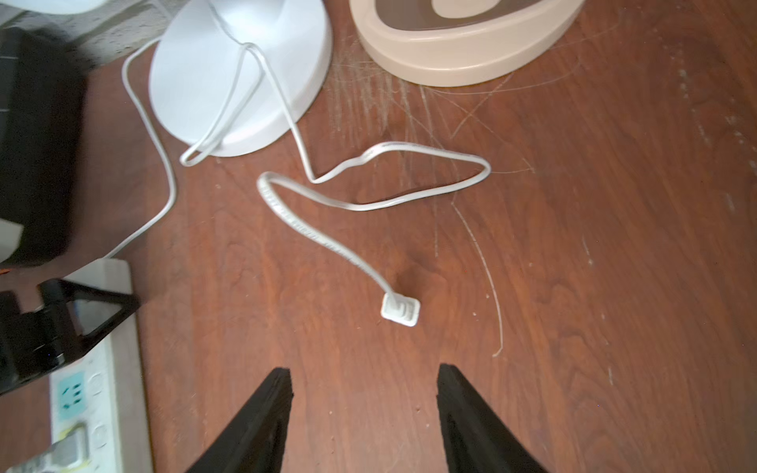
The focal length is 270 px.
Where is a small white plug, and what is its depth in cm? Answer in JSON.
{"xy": [400, 312], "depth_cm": 20.1}
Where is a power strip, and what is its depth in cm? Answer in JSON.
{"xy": [96, 388], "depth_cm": 24.6}
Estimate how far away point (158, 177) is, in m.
0.309
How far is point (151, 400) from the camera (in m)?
0.263
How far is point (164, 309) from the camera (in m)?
0.276
